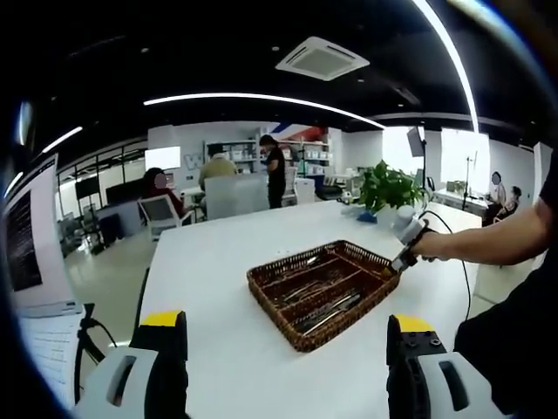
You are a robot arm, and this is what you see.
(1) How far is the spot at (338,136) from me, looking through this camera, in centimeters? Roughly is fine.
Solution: about 549cm
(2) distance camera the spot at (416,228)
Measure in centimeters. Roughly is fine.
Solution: about 34cm
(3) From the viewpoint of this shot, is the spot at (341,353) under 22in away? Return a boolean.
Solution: true
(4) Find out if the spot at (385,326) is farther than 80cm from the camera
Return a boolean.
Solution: false
